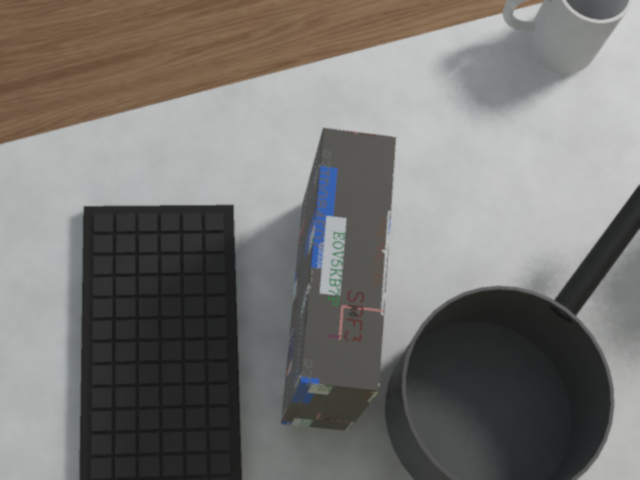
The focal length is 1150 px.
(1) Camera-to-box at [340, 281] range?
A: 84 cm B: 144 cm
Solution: A: 84 cm
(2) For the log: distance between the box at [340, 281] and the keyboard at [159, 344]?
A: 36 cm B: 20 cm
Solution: B: 20 cm
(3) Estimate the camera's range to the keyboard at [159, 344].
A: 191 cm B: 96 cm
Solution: B: 96 cm
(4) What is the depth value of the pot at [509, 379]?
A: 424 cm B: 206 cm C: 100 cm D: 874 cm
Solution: C: 100 cm
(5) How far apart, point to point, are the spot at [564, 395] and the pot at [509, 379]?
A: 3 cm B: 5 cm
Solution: B: 5 cm
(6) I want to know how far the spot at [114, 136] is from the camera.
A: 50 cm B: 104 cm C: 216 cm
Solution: B: 104 cm
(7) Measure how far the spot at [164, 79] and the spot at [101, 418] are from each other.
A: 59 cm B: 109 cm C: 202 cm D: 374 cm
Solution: B: 109 cm
